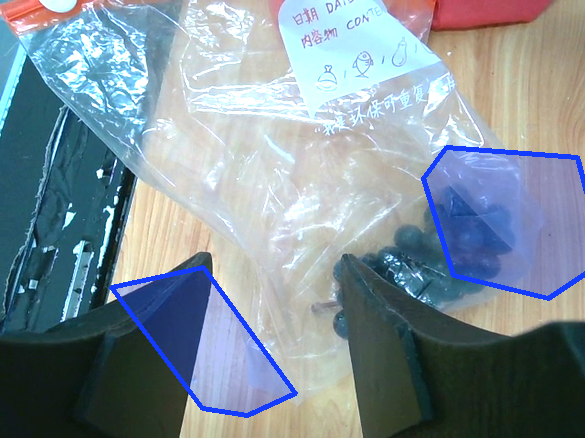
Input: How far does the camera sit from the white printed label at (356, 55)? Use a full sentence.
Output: The white printed label at (356, 55) sits 0.168m from the camera.
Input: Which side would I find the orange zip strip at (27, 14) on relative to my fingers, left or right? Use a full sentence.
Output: Aligning the TCP with the orange zip strip at (27, 14) requires a shift to the left.
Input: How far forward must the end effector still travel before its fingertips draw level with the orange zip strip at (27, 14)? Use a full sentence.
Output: For the fingertips to be even with the orange zip strip at (27, 14), the arm must advance 0.087m.
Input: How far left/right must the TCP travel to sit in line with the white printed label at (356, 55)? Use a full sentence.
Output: The left/right displacement of the white printed label at (356, 55) relative to the tool tip is 0.038m to the right.
